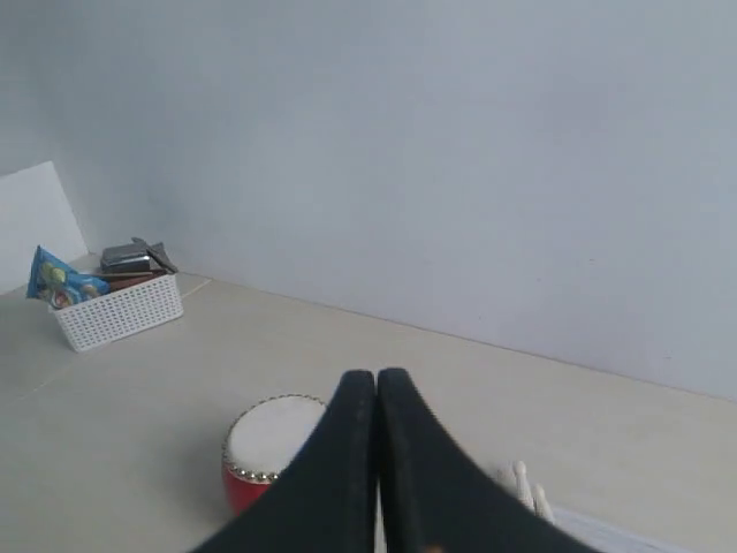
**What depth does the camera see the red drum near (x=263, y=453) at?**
approx. 57.7 centimetres

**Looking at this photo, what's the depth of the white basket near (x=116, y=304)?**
approx. 103.3 centimetres

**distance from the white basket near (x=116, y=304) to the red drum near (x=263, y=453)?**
approx. 58.2 centimetres

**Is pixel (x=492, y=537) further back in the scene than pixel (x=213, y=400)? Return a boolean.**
false

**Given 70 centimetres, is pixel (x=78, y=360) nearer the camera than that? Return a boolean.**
false

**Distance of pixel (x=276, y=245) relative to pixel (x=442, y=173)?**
approx. 40.0 centimetres

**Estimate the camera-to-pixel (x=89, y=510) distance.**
approx. 68.8 centimetres

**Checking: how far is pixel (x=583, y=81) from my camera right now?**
approx. 61.6 centimetres

